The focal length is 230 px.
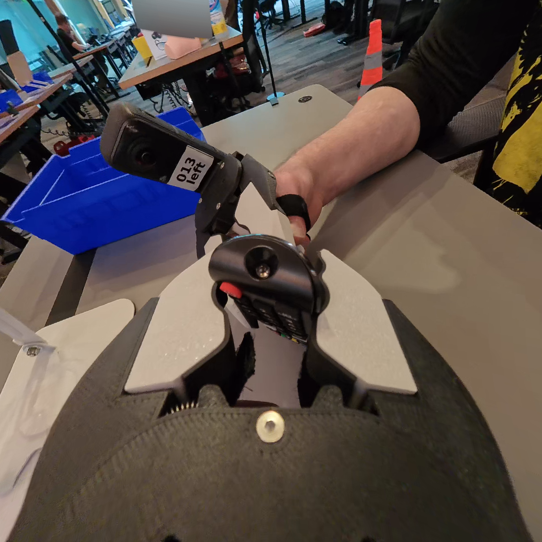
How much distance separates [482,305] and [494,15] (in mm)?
307

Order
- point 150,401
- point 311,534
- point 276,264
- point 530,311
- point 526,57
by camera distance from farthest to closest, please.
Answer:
point 526,57, point 530,311, point 276,264, point 150,401, point 311,534

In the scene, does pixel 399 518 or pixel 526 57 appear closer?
pixel 399 518

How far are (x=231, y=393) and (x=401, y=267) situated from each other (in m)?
0.221

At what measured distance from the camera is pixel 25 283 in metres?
0.405

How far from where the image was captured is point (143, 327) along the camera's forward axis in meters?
0.077

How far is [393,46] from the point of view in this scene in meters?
2.623

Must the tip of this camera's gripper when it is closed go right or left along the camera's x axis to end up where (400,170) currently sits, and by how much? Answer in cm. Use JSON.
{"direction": "right", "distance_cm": 19.3}

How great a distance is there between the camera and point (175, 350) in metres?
0.070

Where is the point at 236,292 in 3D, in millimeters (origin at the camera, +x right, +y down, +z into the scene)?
(-13, 8, 87)

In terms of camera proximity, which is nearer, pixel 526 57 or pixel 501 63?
pixel 526 57

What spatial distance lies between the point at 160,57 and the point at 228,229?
192.5 centimetres

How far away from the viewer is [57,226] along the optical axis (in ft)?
1.180

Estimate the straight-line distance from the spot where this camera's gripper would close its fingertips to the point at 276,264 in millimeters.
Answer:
64

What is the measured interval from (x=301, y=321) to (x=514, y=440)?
19.7 centimetres

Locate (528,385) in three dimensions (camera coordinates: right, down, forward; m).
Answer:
(0.195, 0.087, 0.172)

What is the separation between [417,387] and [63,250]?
58.3cm

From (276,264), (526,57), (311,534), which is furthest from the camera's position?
(526,57)

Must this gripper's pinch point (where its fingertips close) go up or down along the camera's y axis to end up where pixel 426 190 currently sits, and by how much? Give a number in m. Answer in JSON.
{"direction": "up", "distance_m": 0.099}

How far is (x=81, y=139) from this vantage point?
8.518 ft

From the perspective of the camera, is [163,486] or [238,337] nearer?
[163,486]

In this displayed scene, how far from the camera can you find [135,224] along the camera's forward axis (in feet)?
1.286

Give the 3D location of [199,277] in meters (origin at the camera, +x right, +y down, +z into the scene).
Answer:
(-0.032, 0.003, 0.101)

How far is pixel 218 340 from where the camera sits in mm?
73

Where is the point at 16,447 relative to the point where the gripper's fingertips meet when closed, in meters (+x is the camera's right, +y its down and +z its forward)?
(-0.257, 0.188, 0.086)

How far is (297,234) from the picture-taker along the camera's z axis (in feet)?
0.620

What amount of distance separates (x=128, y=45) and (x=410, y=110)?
6.906m
